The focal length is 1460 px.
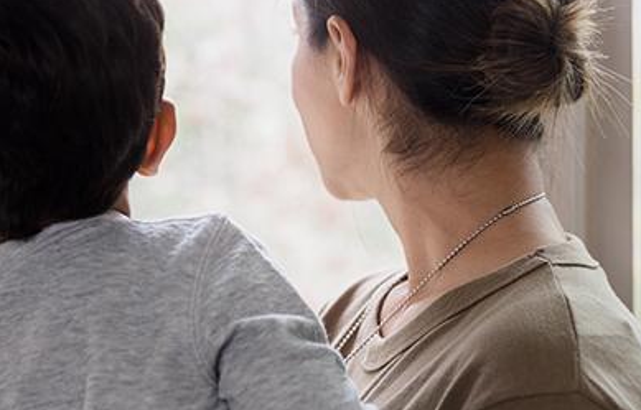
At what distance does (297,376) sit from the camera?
107 cm

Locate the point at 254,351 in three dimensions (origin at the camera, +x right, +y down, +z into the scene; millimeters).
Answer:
(-49, 108, 1074)

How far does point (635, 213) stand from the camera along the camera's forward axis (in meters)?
1.57

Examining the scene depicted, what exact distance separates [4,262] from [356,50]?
1.26ft

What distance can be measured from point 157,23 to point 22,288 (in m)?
0.23

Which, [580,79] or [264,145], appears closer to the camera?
[580,79]

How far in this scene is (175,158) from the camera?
1582 millimetres

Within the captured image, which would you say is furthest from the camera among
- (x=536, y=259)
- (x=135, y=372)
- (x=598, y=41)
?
(x=598, y=41)

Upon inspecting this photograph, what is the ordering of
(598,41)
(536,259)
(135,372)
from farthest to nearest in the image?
1. (598,41)
2. (536,259)
3. (135,372)

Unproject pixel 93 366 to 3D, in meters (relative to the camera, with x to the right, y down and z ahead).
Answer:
(-0.17, 0.12, 1.07)

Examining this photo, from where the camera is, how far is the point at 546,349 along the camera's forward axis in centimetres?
116

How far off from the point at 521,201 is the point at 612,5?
314 millimetres

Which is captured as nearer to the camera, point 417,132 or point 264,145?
point 417,132

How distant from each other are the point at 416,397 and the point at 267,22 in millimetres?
542

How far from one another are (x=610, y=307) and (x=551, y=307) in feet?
0.25

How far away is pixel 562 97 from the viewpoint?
1308 millimetres

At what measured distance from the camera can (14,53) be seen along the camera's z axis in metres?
1.04

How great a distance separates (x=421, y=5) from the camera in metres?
1.26

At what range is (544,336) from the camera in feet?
3.83

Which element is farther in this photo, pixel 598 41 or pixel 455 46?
pixel 598 41

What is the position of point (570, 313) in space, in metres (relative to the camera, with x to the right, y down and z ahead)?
(0.20, 0.09, 1.19)

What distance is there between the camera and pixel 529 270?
125cm

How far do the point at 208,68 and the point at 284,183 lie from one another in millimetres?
154
